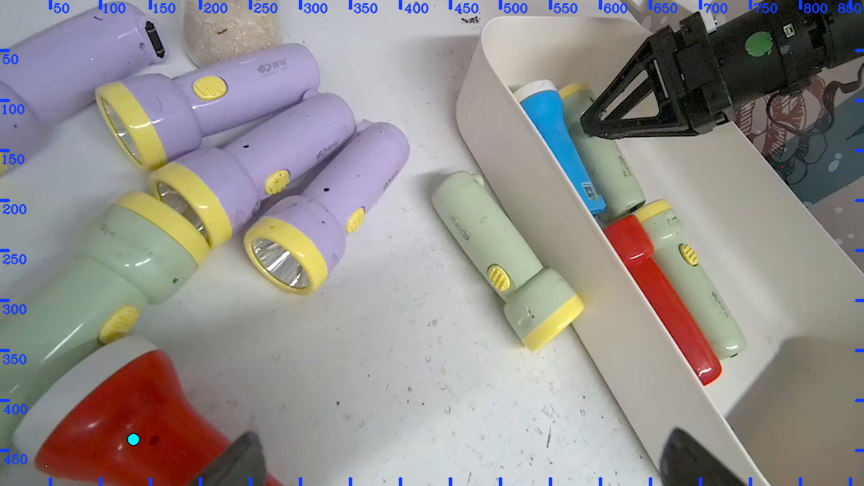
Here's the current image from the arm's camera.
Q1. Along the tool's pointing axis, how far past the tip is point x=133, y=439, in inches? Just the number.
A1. 1.4

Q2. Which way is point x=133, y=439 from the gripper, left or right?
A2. left

